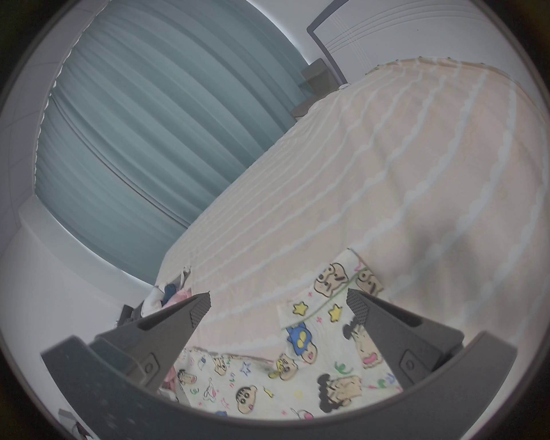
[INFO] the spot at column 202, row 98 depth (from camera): 0.794 m
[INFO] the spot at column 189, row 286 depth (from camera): 0.484 m
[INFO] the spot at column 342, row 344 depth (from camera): 0.126 m
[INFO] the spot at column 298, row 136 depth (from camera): 0.591 m
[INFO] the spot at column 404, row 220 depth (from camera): 0.159 m
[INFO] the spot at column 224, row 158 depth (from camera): 1.090 m
